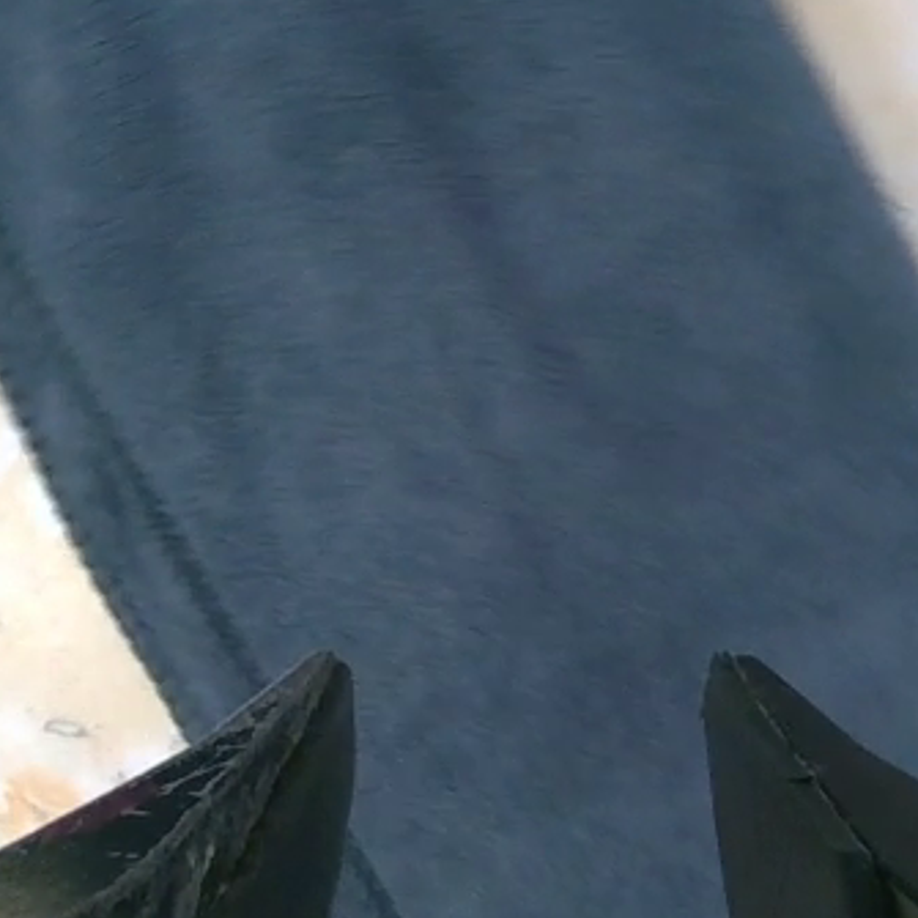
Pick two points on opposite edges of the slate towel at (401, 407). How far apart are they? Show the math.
True span ~ 14.9 cm
Endpoints: (100, 581), (851, 149)
Apparent span = sqrt((851 - 100)**2 + (581 - 149)**2) = 866 px
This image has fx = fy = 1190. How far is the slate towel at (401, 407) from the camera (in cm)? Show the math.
Depth = focal length * true span / apparent span = 1190 * 14.9 / 866 = 20.5 cm
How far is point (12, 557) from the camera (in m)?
0.203
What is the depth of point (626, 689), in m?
0.210
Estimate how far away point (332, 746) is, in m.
0.129
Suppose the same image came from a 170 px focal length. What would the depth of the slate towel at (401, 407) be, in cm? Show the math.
Depth = focal length * true span / apparent span = 170 * 14.9 / 866 = 2.9 cm
